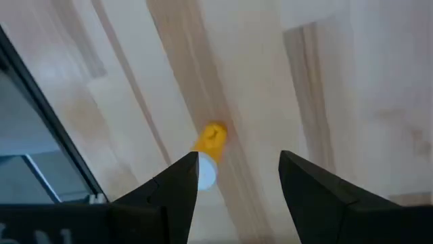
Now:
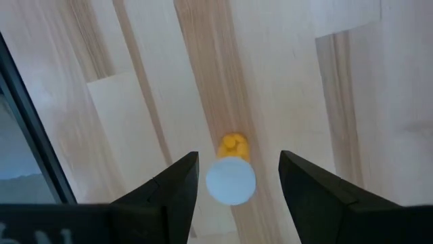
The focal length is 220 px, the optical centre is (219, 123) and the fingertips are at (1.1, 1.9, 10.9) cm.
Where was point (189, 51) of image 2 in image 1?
[167, 52]
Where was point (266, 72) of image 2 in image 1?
[238, 67]
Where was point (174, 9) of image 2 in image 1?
[149, 15]
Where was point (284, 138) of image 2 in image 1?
[259, 125]
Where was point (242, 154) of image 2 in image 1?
[221, 141]
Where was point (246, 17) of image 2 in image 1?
[215, 18]
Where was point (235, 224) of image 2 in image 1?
[222, 197]
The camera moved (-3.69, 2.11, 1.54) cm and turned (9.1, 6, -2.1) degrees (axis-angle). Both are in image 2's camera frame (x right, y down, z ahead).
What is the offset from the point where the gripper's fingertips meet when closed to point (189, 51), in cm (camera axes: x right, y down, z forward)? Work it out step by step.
In image 1: (167, 52)
Lens distortion: small
Corrected for the turn = (167, 52) rotated by (-9.1, -6, 2.1) degrees = (146, 85)
Disparity in x = 146 - 189 = -43 px
Pixels from centre = 146 - 219 = -73 px
Depth = (focal length × move right - pixels from centre × move ahead) / disparity = (220 × (-3.69) - (-73) × 1.54) / (-43) = (-811.8 - (-112.42)) / (-43) = -699.38 / (-43) = 16.3 cm
Right of the camera = (x - centre x) × depth / focal length = (189 - 219) × 16.3 / 220 = -2.2 cm
Down from the camera = (y - centre y) × depth / focal length = (51 - 123) × 16.3 / 220 = -5.3 cm
Offset = (right, down, depth) - fingertips = (-2.2, -5.3, 16.3) - (1.1, 1.9, 10.9) = (-3.3, -7.2, 5.4) cm
If I closed now, would that point be between the fingertips? no
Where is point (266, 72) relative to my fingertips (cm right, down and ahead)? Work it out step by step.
In image 1: (238, 67)
Lens distortion: small
Corrected for the turn = (238, 67) rotated by (-9.1, -6, 2.1) degrees = (216, 104)
Disparity in x = 216 - 266 = -50 px
Pixels from centre = 216 - 219 = -3 px
Depth = (focal length × move right - pixels from centre × move ahead) / disparity = (220 × (-3.69) - (-3) × 1.54) / (-50) = (-811.8 - (-4.62)) / (-50) = -807.18 / (-50) = 16.1 cm
Right of the camera = (x - centre x) × depth / focal length = (266 - 219) × 16.1 / 220 = 3.4 cm
Down from the camera = (y - centre y) × depth / focal length = (72 - 123) × 16.1 / 220 = -3.7 cm
Offset = (right, down, depth) - fingertips = (3.4, -3.7, 16.1) - (1.1, 1.9, 10.9) = (2.3, -5.6, 5.2) cm
If I closed now, would that point be between the fingertips? no
